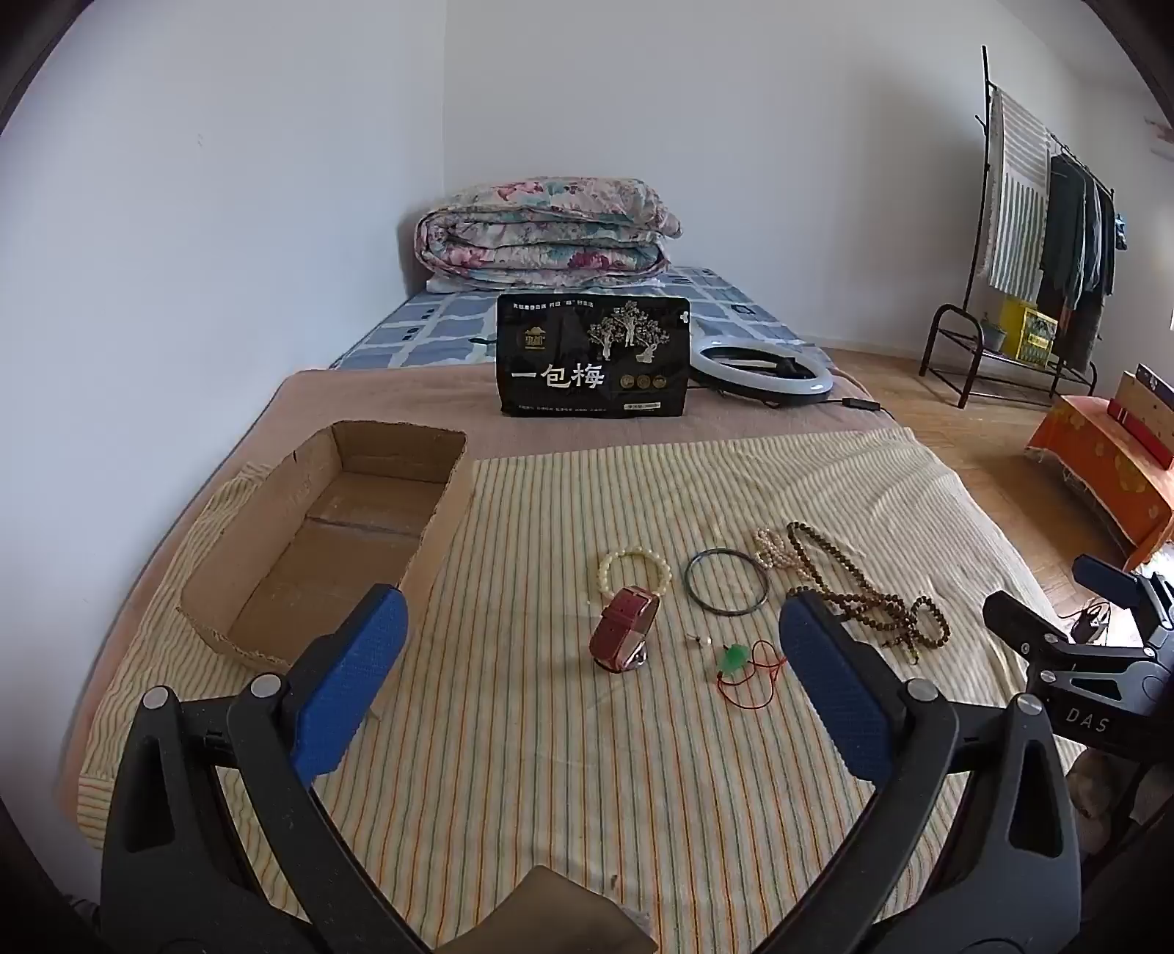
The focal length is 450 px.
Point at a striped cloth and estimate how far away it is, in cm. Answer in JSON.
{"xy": [695, 809], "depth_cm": 19.8}
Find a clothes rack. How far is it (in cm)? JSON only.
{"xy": [952, 336], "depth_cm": 145.8}
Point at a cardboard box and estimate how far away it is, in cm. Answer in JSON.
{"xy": [368, 505], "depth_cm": 39.9}
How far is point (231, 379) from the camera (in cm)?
48.5
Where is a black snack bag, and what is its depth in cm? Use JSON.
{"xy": [577, 356], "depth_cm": 53.9}
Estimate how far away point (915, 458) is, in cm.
49.6
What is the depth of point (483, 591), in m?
0.335
